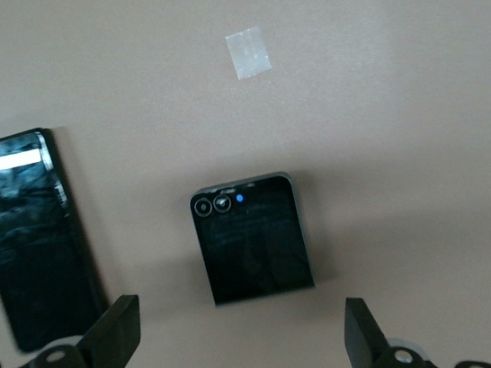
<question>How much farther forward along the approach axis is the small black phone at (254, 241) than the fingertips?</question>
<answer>7.1 cm</answer>
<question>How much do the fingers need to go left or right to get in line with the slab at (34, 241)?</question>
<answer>15.5 cm left</answer>
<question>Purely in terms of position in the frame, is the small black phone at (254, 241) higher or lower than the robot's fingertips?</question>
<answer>higher</answer>
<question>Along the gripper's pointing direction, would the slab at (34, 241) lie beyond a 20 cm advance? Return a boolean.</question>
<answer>false</answer>
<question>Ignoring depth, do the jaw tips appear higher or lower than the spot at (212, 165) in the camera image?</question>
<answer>lower</answer>
